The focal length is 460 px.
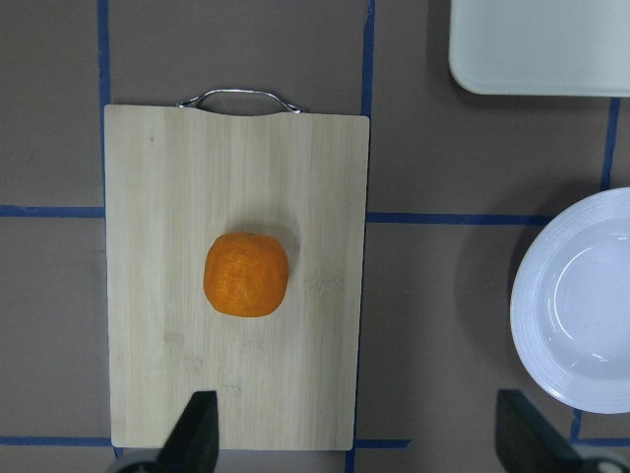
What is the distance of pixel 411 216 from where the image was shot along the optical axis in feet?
1.470

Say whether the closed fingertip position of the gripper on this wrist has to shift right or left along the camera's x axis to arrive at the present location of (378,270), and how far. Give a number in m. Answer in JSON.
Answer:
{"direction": "right", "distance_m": 0.048}

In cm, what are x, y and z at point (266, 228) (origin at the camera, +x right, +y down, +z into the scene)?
(-4.9, -1.0, 43.8)

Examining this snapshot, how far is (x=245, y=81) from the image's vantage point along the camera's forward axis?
424mm

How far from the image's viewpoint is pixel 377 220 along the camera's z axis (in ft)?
1.467

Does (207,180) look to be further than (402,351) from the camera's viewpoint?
No

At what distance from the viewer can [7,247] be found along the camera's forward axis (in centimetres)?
43.8

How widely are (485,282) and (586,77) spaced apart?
0.217 m

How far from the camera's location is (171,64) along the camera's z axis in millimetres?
420

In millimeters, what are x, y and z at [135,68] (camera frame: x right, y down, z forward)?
(-167, -156, 419)

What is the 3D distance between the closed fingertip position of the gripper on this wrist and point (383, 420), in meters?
0.348

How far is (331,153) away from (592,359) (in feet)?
1.103

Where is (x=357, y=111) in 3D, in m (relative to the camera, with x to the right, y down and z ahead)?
(0.038, -0.120, 0.432)

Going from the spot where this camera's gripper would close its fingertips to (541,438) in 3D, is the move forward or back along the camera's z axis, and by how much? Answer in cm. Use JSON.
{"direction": "back", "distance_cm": 4.4}

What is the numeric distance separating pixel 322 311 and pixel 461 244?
6.03 inches

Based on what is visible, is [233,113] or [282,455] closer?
[233,113]

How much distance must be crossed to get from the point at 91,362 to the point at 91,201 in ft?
0.528

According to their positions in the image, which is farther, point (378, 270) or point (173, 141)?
point (378, 270)

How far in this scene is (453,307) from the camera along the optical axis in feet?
1.521

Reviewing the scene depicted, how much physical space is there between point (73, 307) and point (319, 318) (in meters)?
0.242

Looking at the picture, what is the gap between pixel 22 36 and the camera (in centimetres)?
41.2

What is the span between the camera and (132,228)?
1.419ft

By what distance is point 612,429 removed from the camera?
0.490 metres

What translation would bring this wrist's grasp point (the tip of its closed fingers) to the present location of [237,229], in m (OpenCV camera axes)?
(-0.089, -0.066, 0.277)

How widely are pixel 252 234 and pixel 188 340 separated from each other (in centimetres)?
13.4
